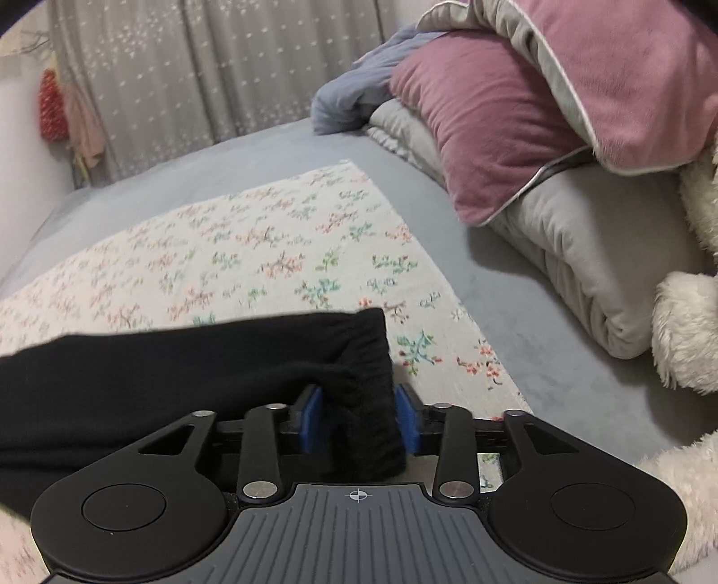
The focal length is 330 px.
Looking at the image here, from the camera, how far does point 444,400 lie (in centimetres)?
21.6

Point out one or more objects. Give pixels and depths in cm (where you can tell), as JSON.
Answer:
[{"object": "pants", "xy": [180, 373]}, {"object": "blue-grey cloth", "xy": [355, 95], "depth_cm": 71.3}, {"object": "pale blue bedspread", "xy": [516, 324], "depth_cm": 25.6}]

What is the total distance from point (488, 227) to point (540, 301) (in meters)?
0.133

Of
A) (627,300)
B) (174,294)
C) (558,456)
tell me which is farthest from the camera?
(174,294)

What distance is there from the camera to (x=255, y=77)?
171.7 cm

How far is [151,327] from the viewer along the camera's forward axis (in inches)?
11.95

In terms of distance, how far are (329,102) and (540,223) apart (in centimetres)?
76.3

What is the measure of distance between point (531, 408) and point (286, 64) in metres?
2.335

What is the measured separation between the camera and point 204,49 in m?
1.461

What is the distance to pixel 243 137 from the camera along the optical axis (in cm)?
110.9

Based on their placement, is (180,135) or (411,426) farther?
(180,135)

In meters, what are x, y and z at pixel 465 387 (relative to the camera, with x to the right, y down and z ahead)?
(0.072, 0.052, 0.220)

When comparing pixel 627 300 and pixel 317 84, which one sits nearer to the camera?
pixel 627 300

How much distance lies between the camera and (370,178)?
0.513m

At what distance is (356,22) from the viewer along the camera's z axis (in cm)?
160.3

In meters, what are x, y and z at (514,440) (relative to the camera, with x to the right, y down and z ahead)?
(0.037, 0.031, 0.072)

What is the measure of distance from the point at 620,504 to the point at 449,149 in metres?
0.320

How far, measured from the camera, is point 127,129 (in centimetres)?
165.7
